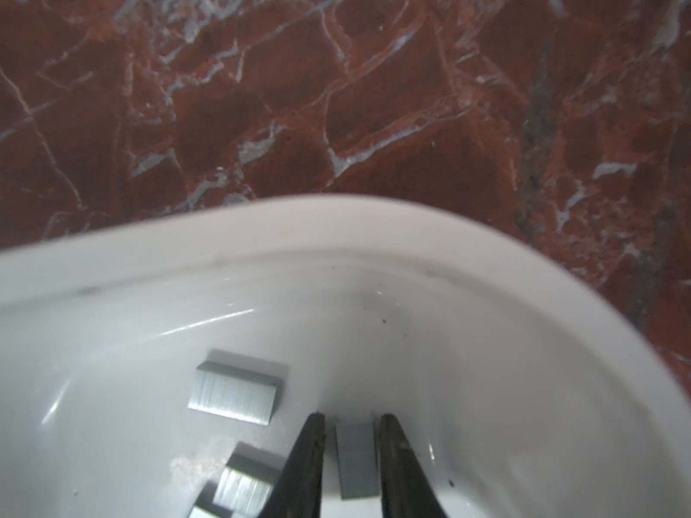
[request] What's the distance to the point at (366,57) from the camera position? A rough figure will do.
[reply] The point at (366,57) sits about 10 centimeters away.
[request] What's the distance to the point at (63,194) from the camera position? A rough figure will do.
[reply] The point at (63,194) sits about 10 centimeters away.
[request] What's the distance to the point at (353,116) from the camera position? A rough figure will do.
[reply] The point at (353,116) sits about 10 centimeters away.
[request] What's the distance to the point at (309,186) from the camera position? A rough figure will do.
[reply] The point at (309,186) sits about 10 centimeters away.
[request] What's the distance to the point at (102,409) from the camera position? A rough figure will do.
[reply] The point at (102,409) sits about 10 centimeters away.
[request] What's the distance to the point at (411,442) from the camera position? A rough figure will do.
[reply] The point at (411,442) sits about 10 centimeters away.
